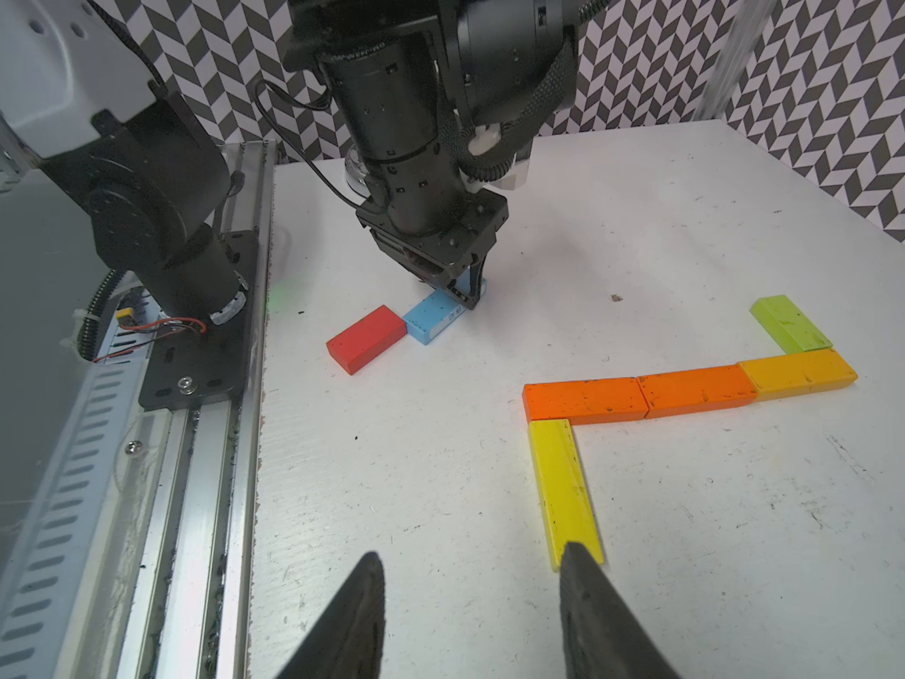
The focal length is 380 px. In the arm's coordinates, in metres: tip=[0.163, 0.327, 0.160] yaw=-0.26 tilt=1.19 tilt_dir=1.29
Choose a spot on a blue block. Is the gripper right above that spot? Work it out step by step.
Blue block: pixel (431, 318)
Where the gripper would land: (438, 647)
Offset right in the picture: about -0.009 m
Offset up in the picture: about 0.217 m
Picture right, in the arm's axes = (cos(yaw), sin(yaw)) = (cos(-0.26), sin(-0.26)) = (0.966, -0.257)
Picture up, in the arm's axes = (-sin(yaw), cos(yaw)) = (0.257, 0.966)
Move = offset right * picture right + offset up * picture up = -0.009 * (0.966, -0.257) + 0.217 * (0.257, 0.966) = (0.047, 0.212) m
Goal = tip + move = (0.163, 0.327) + (0.047, 0.212) = (0.210, 0.539) m
Length of the move = sqrt(0.047^2 + 0.212^2) = 0.217 m
Lined up (within 0.02 m)? 0.217 >= 0.02, so no
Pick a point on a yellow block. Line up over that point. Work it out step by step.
Yellow block: pixel (564, 488)
Where the gripper would land: (438, 647)
Offset right in the picture: about 0.079 m
Offset up in the picture: about 0.077 m
Picture right, in the arm's axes = (cos(yaw), sin(yaw)) = (cos(-0.26), sin(-0.26)) = (0.966, -0.257)
Picture up, in the arm's axes = (-sin(yaw), cos(yaw)) = (0.257, 0.966)
Move = offset right * picture right + offset up * picture up = 0.079 * (0.966, -0.257) + 0.077 * (0.257, 0.966) = (0.096, 0.054) m
Goal = tip + move = (0.163, 0.327) + (0.096, 0.054) = (0.259, 0.381) m
Length of the move = sqrt(0.096^2 + 0.054^2) = 0.110 m
Lined up before the move (within 0.02 m)? 0.110 >= 0.02, so no
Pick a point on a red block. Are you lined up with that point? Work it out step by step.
Red block: pixel (366, 346)
Where the gripper would land: (438, 647)
Offset right in the picture: about -0.061 m
Offset up in the picture: about 0.183 m
Picture right, in the arm's axes = (cos(yaw), sin(yaw)) = (cos(-0.26), sin(-0.26)) = (0.966, -0.257)
Picture up, in the arm's axes = (-sin(yaw), cos(yaw)) = (0.257, 0.966)
Move = offset right * picture right + offset up * picture up = -0.061 * (0.966, -0.257) + 0.183 * (0.257, 0.966) = (-0.012, 0.192) m
Goal = tip + move = (0.163, 0.327) + (-0.012, 0.192) = (0.151, 0.519) m
Length of the move = sqrt((-0.012)^2 + 0.192^2) = 0.192 m
Lined up (within 0.02 m)? 0.192 >= 0.02, so no
